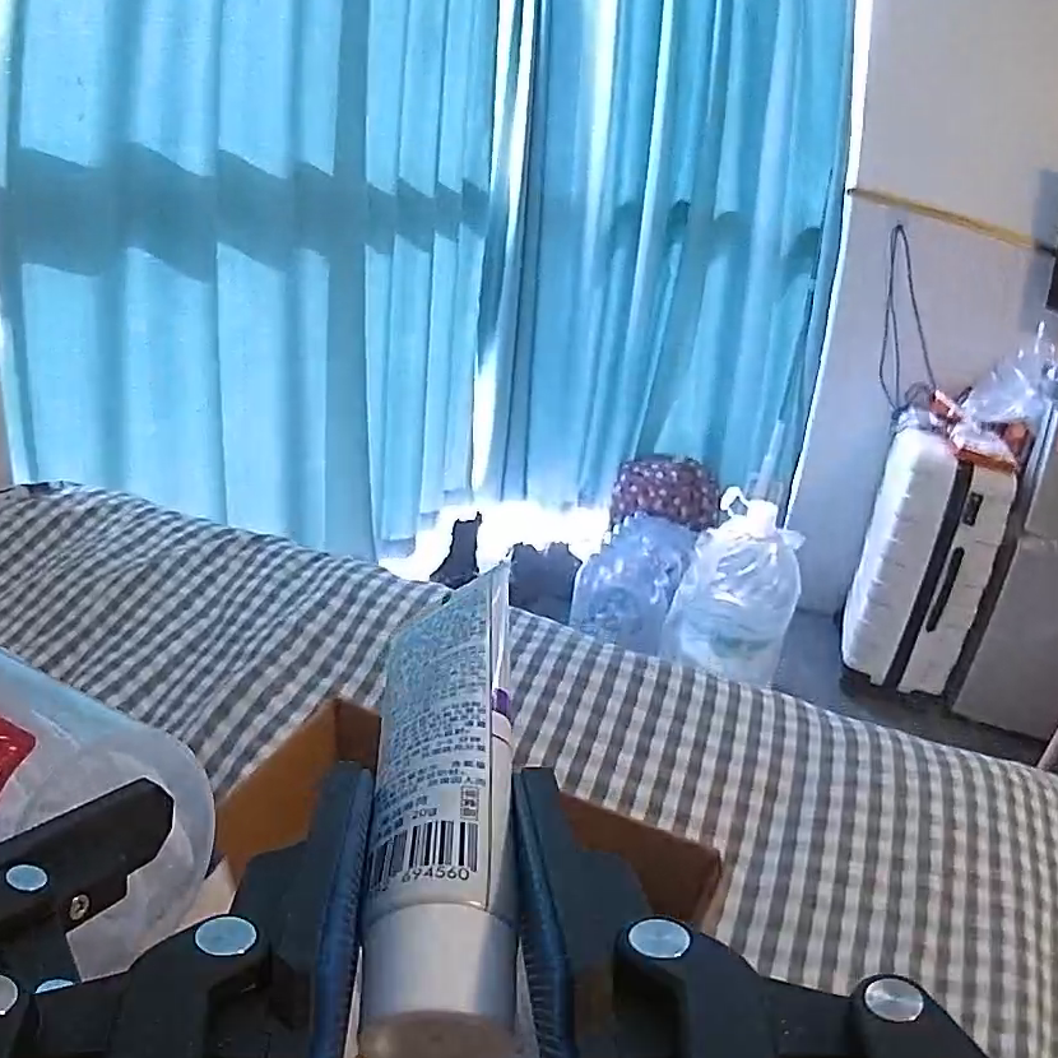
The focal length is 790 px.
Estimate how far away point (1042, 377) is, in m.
1.380
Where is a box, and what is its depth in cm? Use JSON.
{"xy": [674, 855], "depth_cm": 33.3}
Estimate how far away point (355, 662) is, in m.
0.581
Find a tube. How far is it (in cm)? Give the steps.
Location: (445, 785)
Endpoints: (372, 823), (510, 823)
Apparent span = 510 − 372 = 138 px
Actual span ≈ 2.0 cm
Distance = focal length × actual span / apparent span = 790 × 2.0 / 138 = 11.4 cm
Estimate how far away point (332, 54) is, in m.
1.136
